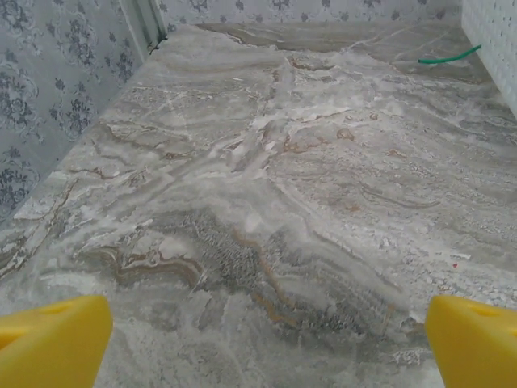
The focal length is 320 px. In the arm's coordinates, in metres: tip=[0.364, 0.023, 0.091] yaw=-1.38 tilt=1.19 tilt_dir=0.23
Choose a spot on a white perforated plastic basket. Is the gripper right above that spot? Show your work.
White perforated plastic basket: at (489, 20)
Going straight down, the gripper lands at: (281, 376)
Offset right in the picture ≈ 0.194 m
Offset up in the picture ≈ 0.267 m
Picture right, in the arm's axes = (cos(yaw), sin(yaw)) = (cos(-1.38), sin(-1.38)) = (0.190, -0.982)
Picture up, in the arm's axes = (-sin(yaw), cos(yaw)) = (0.982, 0.190)
Move = offset right · picture right + offset up · picture up = 0.194 · (0.190, -0.982) + 0.267 · (0.982, 0.190) = (0.299, -0.140) m
Target = tip + move = (0.364, 0.023) + (0.299, -0.140) = (0.663, -0.117) m
Distance to move = √(0.299² + (-0.140)²) = 0.330 m
Lined up (within 0.02 m)? 0.330 ≥ 0.02, so no
